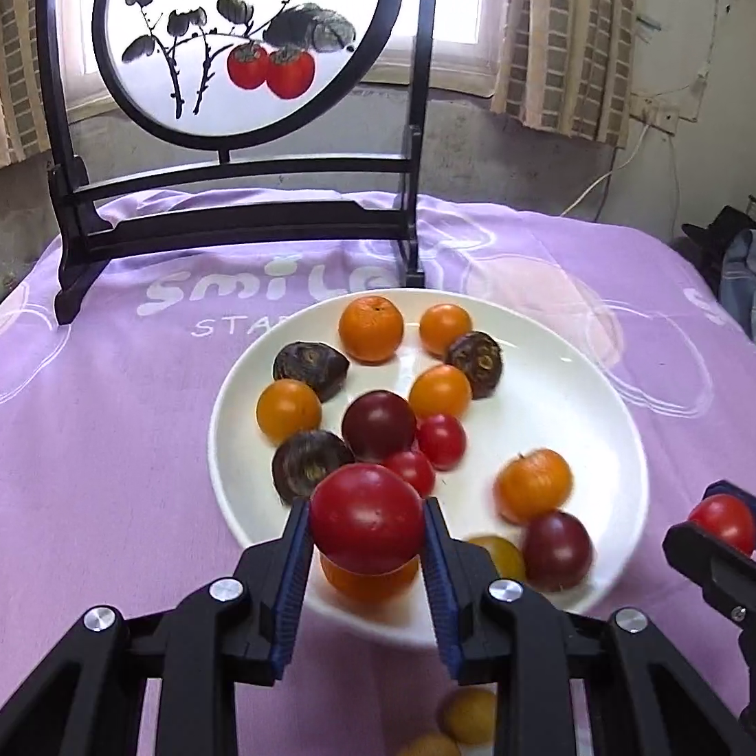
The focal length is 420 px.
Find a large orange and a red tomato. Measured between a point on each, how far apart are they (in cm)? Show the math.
Large orange: pixel (371, 325), depth ≈ 27.6 cm
Red tomato: pixel (440, 436), depth ≈ 22.4 cm
Gap across the image ≈ 7.8 cm
Depth gap = 27.6 − 22.4 = 5.2 cm
Distance = √(gap across the image² + depth gap²) = √(7.8² + 5.2²) = 9.4 cm
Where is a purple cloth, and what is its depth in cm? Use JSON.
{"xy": [51, 489], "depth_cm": 21.1}
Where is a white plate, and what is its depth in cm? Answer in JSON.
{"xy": [554, 399], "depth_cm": 27.7}
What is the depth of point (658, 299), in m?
0.38
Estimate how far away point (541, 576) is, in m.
0.17
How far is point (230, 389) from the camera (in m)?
0.24
